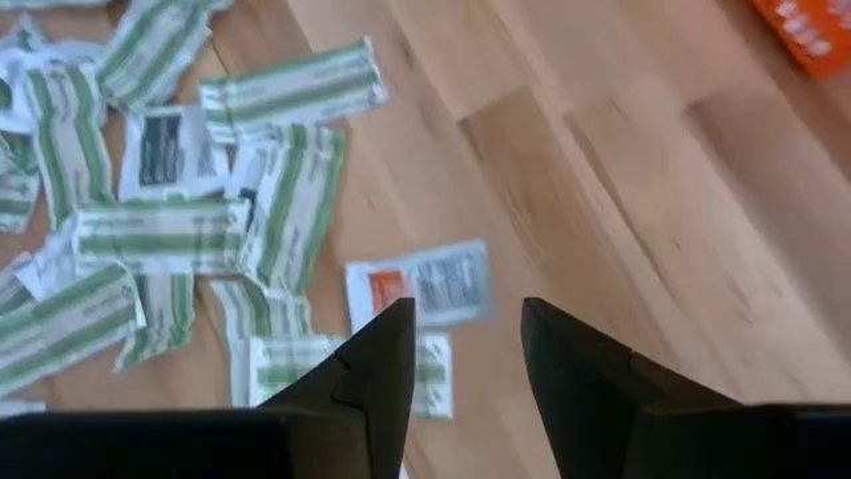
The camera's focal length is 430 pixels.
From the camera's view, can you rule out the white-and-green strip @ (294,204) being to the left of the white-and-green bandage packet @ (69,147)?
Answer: Yes
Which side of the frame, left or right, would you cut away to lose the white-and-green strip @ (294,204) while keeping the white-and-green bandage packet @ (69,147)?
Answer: Right
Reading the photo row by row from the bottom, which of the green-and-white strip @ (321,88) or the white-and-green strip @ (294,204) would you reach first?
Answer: The white-and-green strip
